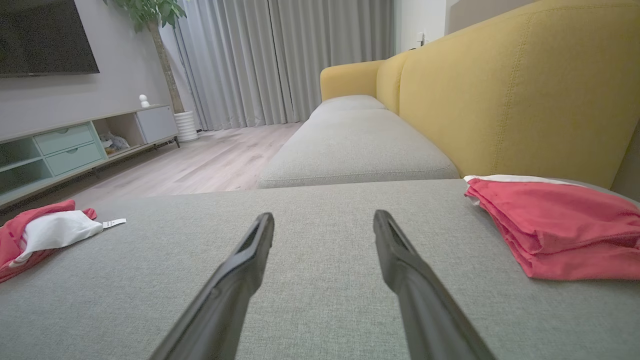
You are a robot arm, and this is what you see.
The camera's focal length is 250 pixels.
For point (366, 16) and point (158, 295), whose distance to the camera is larger?

The farther one is point (366, 16).

I'd like to know which is nearer the camera: point (518, 331) or point (216, 86).

Going with point (518, 331).

How far is point (354, 29) from where the picture was taken (meters)?

Close to 3.20 metres.

Which is nearer in depth, point (329, 324) or point (341, 52)?

Point (329, 324) is closest.

So how far is point (354, 29) from point (366, 16) (meters)?

Looks like 0.21 metres.

Point (341, 52) is how far from point (158, 295) (meters)?

3.74 metres or so.

How far apart, point to point, are point (518, 331) and point (329, 324) (meters)?

Estimated: 0.15 metres.

